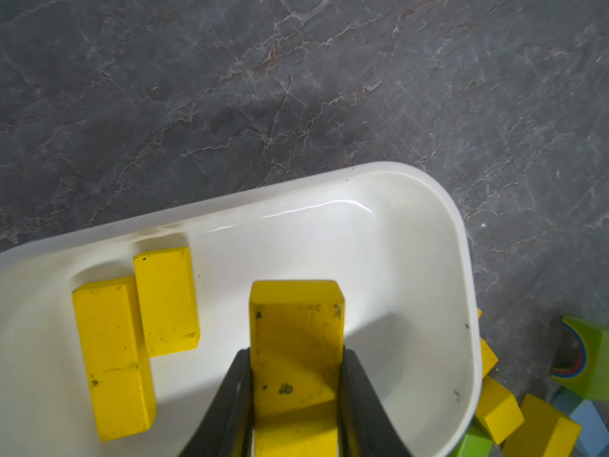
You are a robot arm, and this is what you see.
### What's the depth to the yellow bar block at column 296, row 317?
About 8.1 centimeters.

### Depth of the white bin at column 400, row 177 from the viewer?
About 13.1 centimeters.

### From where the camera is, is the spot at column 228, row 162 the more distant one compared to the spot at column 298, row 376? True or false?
True.

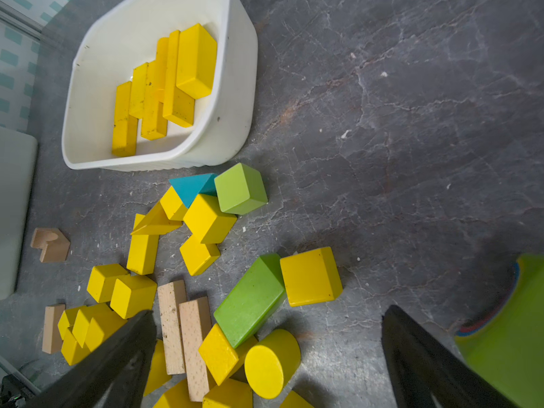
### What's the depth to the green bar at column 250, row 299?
About 16.6 centimeters.

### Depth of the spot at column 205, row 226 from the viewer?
About 19.2 centimeters.

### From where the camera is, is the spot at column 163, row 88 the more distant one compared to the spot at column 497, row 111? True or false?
True.

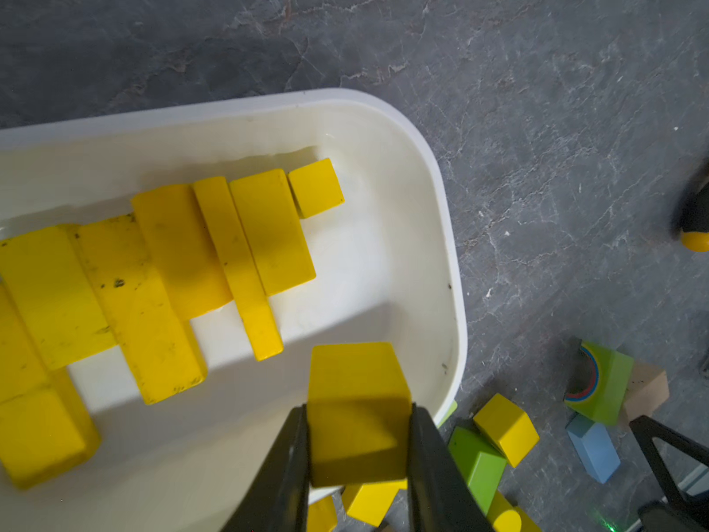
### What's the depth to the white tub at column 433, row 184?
About 14.1 centimeters.

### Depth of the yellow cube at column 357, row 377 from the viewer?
About 9.5 centimeters.

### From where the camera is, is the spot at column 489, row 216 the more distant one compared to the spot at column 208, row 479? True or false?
True.

